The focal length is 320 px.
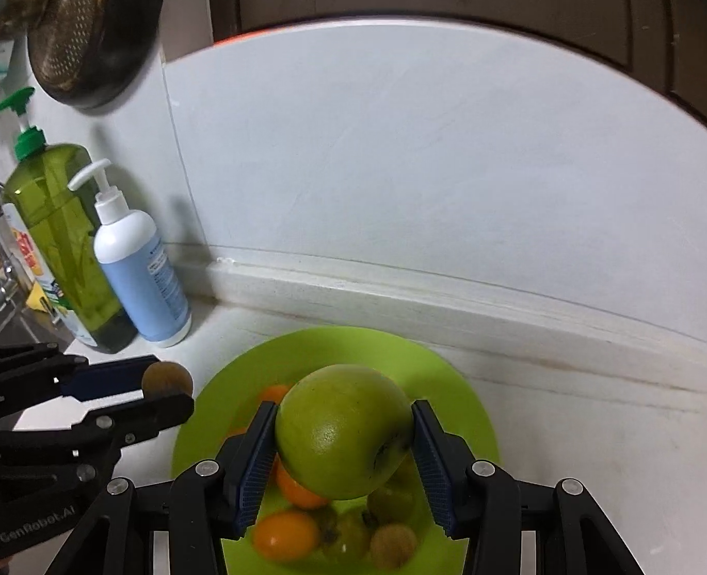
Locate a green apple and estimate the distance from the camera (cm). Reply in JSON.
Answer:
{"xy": [343, 436], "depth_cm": 8.7}

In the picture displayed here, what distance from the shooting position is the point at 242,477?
69 millimetres

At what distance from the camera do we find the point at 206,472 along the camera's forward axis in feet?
0.22

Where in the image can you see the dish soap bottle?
(61,245)

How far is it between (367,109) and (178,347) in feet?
0.87

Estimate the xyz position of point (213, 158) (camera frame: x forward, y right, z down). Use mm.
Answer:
(231, -113, -109)

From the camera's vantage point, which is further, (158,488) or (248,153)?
(248,153)

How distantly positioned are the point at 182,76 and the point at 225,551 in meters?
0.34

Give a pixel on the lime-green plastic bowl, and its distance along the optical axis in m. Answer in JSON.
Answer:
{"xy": [463, 405], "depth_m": 0.202}

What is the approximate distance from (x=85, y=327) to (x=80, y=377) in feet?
0.60

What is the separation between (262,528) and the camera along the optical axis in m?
0.13

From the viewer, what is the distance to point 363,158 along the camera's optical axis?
8.07 inches

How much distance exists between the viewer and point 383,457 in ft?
0.30

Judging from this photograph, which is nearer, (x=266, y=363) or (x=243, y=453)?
(x=243, y=453)

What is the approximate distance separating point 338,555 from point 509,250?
0.746 ft

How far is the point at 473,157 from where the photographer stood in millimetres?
182

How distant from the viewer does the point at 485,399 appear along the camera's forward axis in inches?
8.87

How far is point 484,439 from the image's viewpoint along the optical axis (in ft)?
0.59

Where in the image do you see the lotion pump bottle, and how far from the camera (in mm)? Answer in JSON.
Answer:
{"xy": [143, 275], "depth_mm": 220}

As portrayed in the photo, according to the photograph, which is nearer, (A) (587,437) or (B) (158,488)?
(B) (158,488)

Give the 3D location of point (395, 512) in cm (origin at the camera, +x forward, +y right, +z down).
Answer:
(14.2, 2.4, 12.3)
